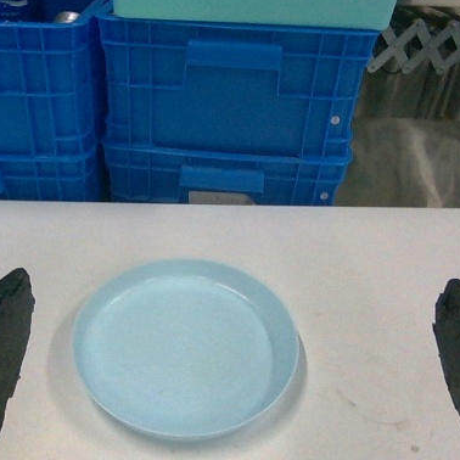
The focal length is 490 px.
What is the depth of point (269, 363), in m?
0.40
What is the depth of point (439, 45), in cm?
145.8
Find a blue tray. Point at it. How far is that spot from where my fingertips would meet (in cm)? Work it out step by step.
Where the fingertips would meet: at (232, 289), depth ≈ 10.1 cm
Blue tray: at (185, 348), depth ≈ 40.5 cm
Forward = object depth - fingertip depth = 40.5 - 10.1 = 30.4 cm
Right of the fingertips ≈ -1.2 cm
Down from the fingertips ≈ 11.9 cm
Distance = sqrt(forward^2 + right^2 + down^2) = sqrt(30.4^2 + (-1.2)^2 + 11.9^2) = 32.7 cm
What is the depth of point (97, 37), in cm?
56.4
